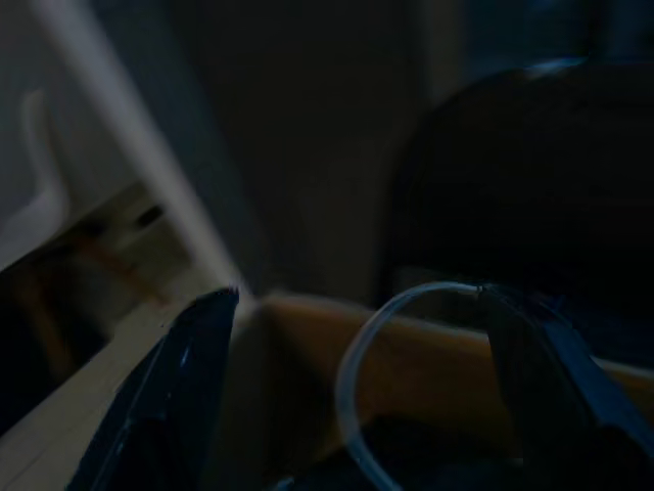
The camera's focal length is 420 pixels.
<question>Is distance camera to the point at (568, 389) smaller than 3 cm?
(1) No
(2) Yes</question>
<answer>1</answer>
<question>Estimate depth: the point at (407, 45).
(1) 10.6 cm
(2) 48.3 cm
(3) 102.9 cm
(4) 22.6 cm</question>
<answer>2</answer>
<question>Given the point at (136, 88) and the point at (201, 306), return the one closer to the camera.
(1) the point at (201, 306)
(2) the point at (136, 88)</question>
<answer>1</answer>
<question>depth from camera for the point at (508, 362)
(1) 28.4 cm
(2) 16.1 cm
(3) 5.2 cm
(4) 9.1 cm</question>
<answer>4</answer>
